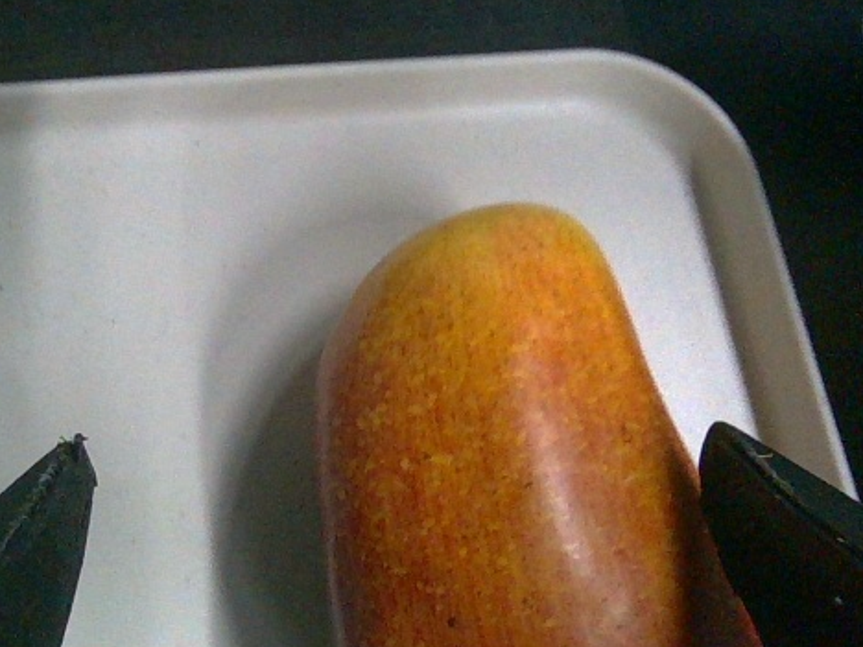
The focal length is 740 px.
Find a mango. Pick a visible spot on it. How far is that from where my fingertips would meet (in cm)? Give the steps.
Where the fingertips would meet: pixel (393, 467), depth ≈ 10.0 cm
Mango: pixel (509, 470), depth ≈ 9.2 cm
Forward = object depth − fingertip depth = 9.2 − 10.0 = -0.8 cm
Right of the fingertips ≈ 1.4 cm
Down from the fingertips ≈ -0.1 cm
Total distance = √(forward² + right² + down²) = √((-0.8)² + 1.4² + (-0.1)²) = 1.6 cm
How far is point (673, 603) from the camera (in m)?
0.09
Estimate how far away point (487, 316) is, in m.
0.10
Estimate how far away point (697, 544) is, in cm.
9.5
